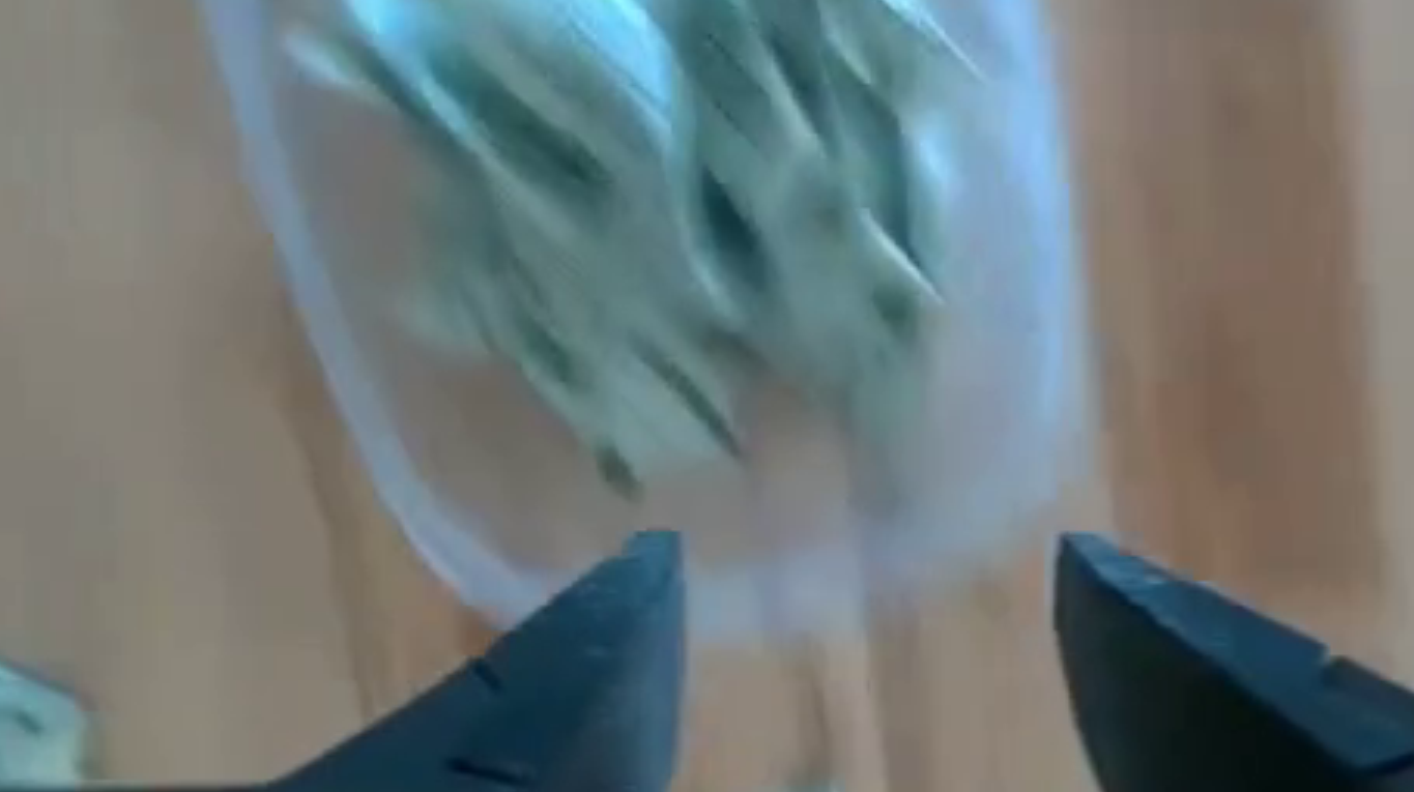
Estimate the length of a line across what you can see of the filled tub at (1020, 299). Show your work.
Real size ~ 13.7 cm
Edges: (275, 234), (1067, 234)
Size in pixels = 1067 - 275 = 792 px
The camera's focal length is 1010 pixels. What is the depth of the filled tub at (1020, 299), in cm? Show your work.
Distance = focal length * real size / size in pixels = 1010 * 13.7 / 792 = 17.5 cm
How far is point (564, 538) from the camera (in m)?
0.178
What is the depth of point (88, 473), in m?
0.185
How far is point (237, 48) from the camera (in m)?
0.175
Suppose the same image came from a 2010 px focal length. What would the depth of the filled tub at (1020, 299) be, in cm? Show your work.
Distance = focal length * real size / size in pixels = 2010 * 13.7 / 792 = 34.8 cm
